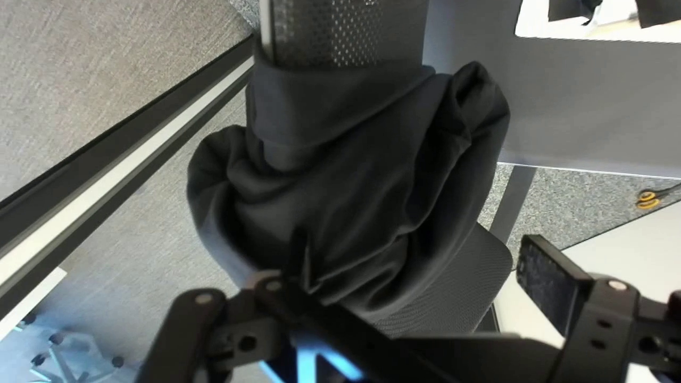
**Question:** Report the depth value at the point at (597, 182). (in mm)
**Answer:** 1431

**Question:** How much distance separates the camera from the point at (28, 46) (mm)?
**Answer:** 1452

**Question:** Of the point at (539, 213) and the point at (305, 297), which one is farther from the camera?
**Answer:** point at (539, 213)

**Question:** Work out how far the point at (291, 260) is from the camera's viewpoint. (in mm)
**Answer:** 133

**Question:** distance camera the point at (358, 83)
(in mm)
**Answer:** 160

